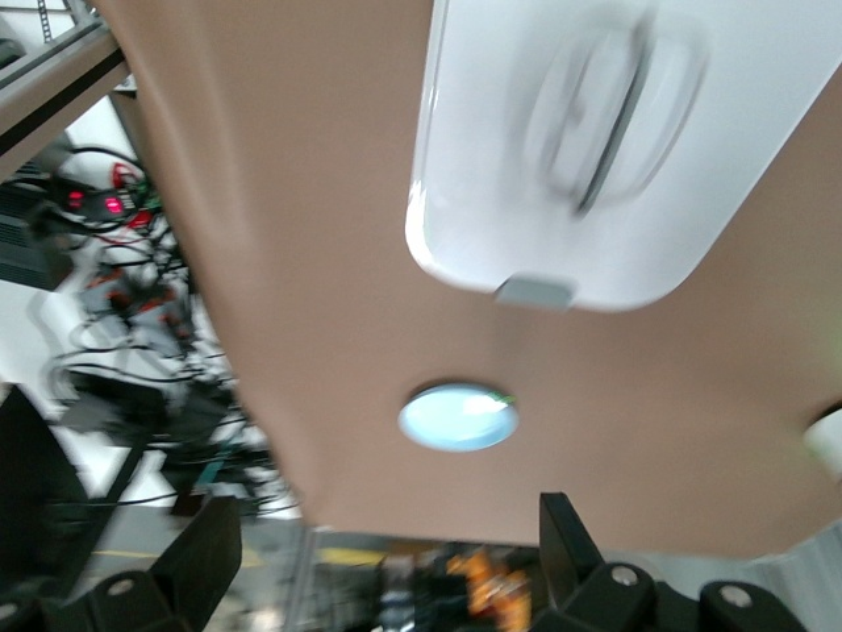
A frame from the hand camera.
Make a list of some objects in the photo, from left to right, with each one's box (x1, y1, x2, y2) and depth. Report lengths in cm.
black power supply: [0, 183, 74, 291]; 61.4 cm
black power supply: [61, 370, 170, 446]; 91.9 cm
black power supply: [167, 382, 234, 444]; 90.7 cm
light blue round lid: [399, 383, 518, 452]; 85.9 cm

